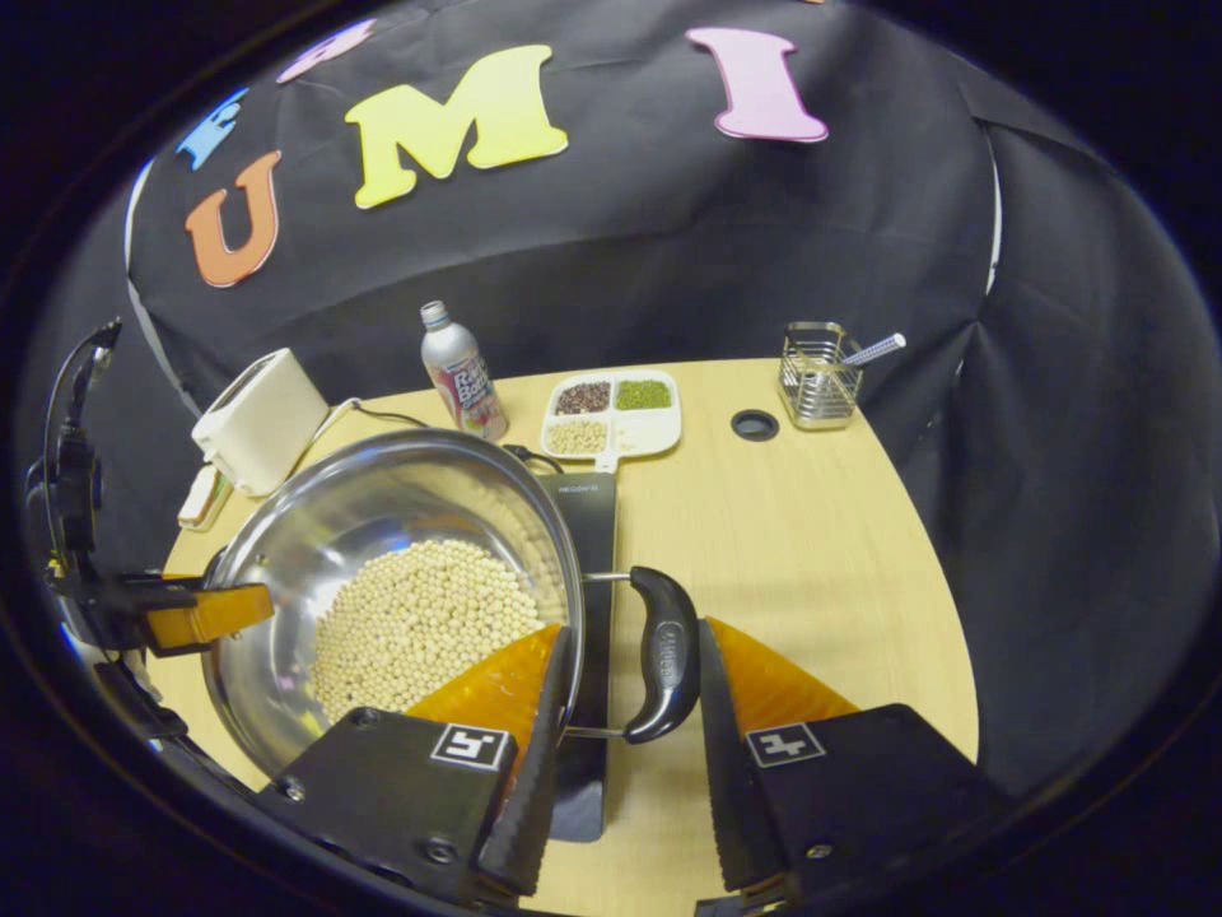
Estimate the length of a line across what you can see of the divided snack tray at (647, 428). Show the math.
Physical size ≈ 16.3 cm
Edge pixels: (542, 425), (679, 416)
Apparent size = √((679 − 542)² + (425 − 416)²) = 137 px
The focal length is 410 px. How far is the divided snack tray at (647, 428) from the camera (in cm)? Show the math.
Depth = focal length × physical size ÷ apparent size = 410 × 16.3 ÷ 137 = 48.8 cm
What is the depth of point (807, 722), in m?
0.069
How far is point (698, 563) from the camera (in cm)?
33.1
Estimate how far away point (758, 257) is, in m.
0.523
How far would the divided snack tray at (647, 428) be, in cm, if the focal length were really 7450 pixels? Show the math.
Depth = focal length × physical size ÷ apparent size = 7450 × 16.3 ÷ 137 = 886.4 cm
